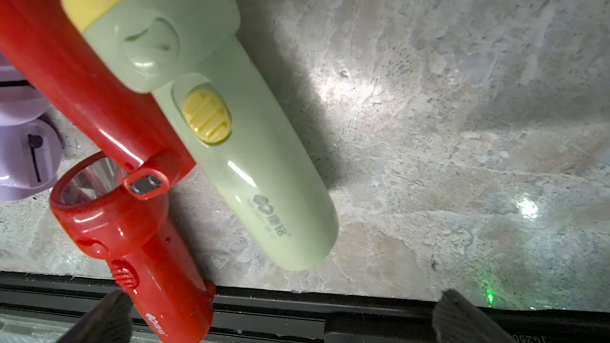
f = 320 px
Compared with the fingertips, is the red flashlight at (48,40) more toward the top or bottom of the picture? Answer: The red flashlight at (48,40) is nearer the top of the picture than the fingertips.
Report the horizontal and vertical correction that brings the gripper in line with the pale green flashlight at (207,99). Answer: Needs 22 mm left and 51 mm up to point at the pale green flashlight at (207,99).
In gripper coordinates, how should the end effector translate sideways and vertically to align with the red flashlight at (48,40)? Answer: To center the red flashlight at (48,40) on the tool axis, the gripper moves 77 mm left and 64 mm up.
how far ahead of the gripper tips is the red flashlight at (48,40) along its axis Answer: Roughly 44 mm ahead of the tips.
